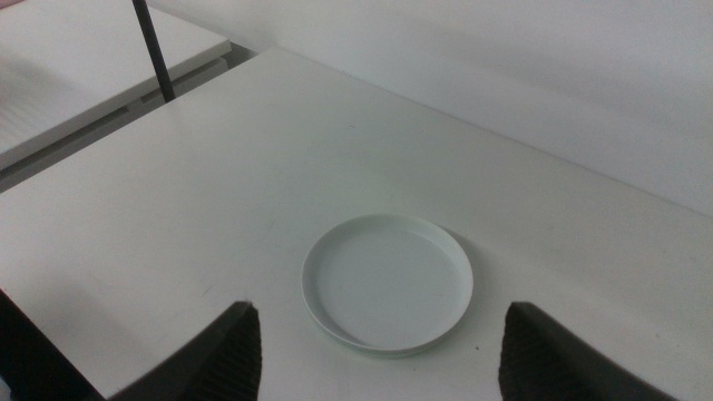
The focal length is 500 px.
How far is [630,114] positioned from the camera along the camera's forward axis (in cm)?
62.7

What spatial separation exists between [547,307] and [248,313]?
487 mm

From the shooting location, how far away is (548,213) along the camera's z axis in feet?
2.051

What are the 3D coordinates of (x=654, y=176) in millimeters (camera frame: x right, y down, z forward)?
(395, -34, 654)

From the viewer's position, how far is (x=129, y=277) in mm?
586

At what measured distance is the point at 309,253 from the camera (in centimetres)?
57.4

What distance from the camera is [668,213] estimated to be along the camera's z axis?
0.616 metres

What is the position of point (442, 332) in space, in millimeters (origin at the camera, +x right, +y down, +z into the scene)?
(92, 127, 497)

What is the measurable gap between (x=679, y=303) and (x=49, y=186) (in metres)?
0.798

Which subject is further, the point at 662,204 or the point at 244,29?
the point at 244,29

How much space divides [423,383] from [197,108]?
0.584m

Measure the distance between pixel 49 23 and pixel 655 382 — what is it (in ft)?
4.098

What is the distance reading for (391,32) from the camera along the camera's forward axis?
779mm

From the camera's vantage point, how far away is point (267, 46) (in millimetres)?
990

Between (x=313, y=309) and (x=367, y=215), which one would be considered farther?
(x=367, y=215)

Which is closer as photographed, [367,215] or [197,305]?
[197,305]

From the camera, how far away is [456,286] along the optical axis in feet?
1.801

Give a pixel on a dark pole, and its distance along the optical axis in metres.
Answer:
(150, 50), 0.814 metres
